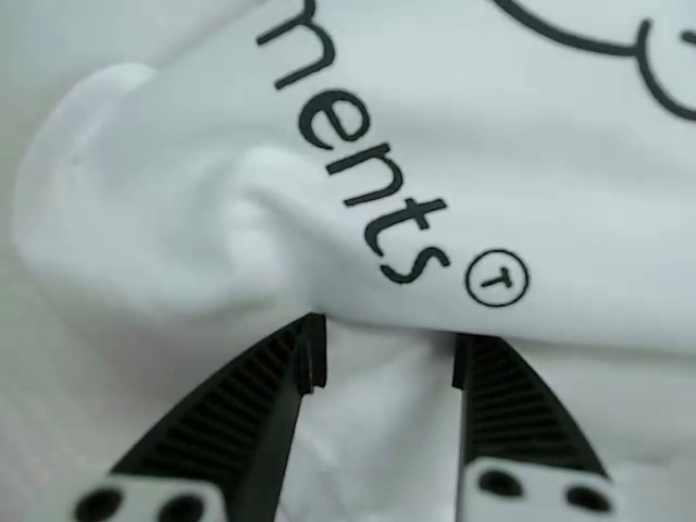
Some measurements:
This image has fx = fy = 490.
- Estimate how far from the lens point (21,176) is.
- 0.110m
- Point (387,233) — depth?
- 0.115m
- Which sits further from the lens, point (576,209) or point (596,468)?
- point (576,209)
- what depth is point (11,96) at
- 0.104m
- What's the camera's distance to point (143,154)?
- 0.112m
